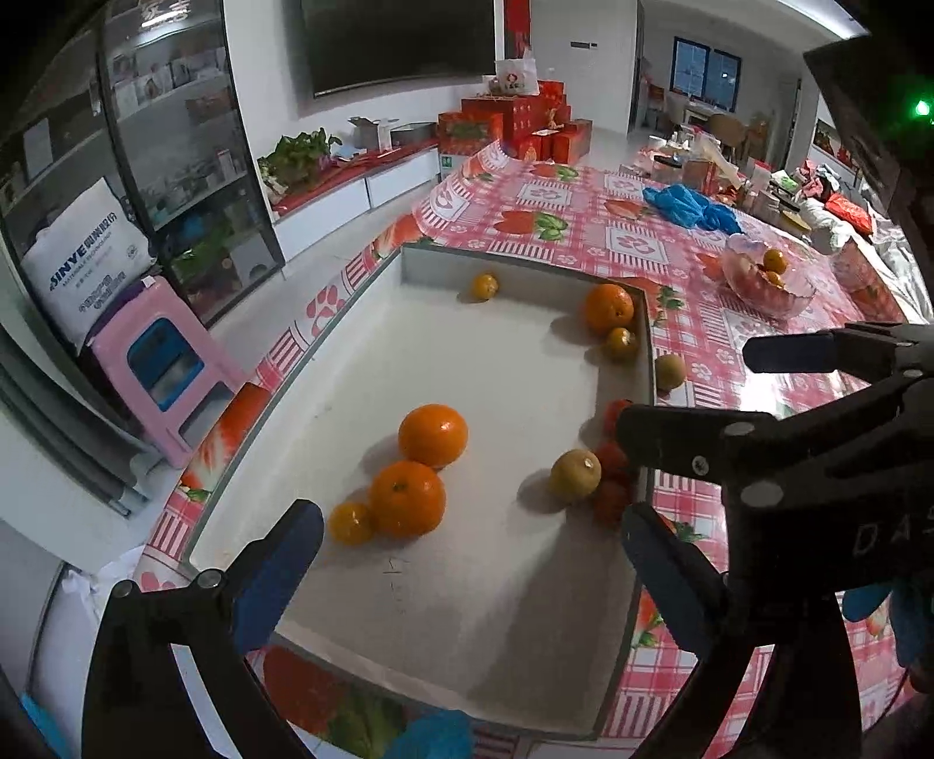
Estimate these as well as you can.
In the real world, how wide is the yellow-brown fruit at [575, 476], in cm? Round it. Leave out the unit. 3
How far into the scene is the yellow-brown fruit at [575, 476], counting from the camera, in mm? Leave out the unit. 170
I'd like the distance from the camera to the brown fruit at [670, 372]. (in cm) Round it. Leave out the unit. 22
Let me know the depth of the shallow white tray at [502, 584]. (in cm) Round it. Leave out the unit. 16
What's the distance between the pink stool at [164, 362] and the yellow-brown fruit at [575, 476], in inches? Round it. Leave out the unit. 42
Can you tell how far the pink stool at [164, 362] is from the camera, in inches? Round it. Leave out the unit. 28
